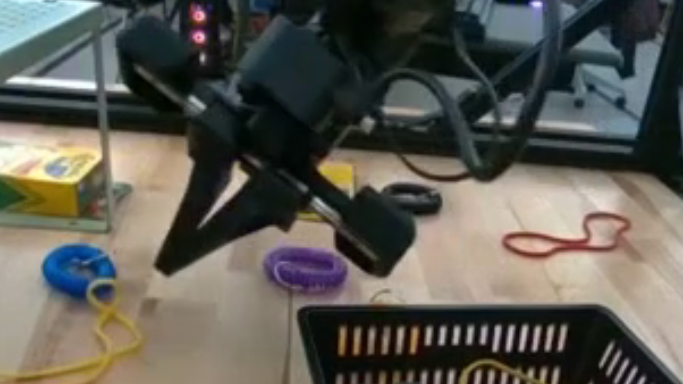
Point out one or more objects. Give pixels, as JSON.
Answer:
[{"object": "blue ring roll", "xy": [73, 273]}, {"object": "purple band", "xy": [305, 269]}]

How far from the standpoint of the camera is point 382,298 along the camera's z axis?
0.469m

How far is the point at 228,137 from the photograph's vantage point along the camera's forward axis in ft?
1.271

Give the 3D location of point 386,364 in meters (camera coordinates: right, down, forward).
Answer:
(0.022, 0.083, 0.346)

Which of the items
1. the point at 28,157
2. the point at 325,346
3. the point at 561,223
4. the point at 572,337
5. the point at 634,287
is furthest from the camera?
the point at 561,223

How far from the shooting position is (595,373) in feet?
1.161

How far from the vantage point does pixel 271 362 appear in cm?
38.6

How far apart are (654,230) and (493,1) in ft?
2.989

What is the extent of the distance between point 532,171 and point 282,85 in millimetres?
449

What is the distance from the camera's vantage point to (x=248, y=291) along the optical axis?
1.504ft

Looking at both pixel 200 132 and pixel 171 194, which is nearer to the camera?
pixel 200 132

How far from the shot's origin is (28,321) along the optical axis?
40.1 cm

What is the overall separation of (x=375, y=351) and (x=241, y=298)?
131 millimetres

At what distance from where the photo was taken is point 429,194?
2.087 ft

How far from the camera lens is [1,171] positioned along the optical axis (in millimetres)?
535

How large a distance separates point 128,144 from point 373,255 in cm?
38.8

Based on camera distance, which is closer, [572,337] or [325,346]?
[325,346]

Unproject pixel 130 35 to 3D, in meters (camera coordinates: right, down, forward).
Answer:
(-0.109, -0.080, 0.388)
